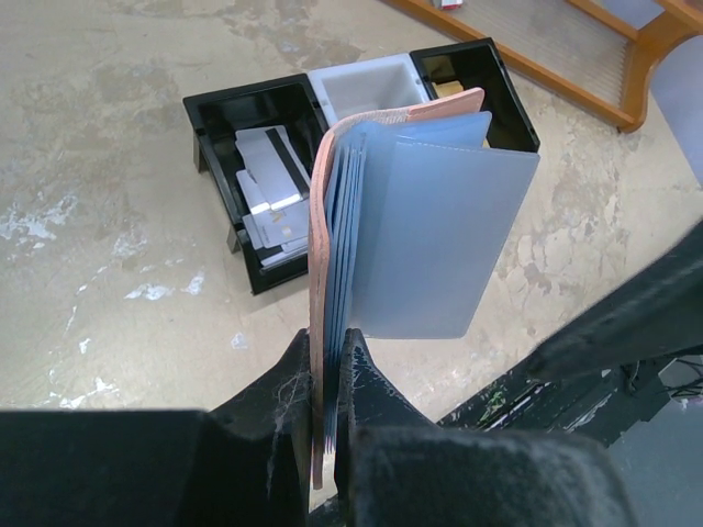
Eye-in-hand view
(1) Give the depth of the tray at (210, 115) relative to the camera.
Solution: 391 mm
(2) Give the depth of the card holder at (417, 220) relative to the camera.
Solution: 169 mm
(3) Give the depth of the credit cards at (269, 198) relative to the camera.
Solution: 439 mm
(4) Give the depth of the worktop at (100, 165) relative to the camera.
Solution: 407 mm
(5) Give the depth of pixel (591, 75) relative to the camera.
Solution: 668 mm
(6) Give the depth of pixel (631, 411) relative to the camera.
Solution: 558 mm
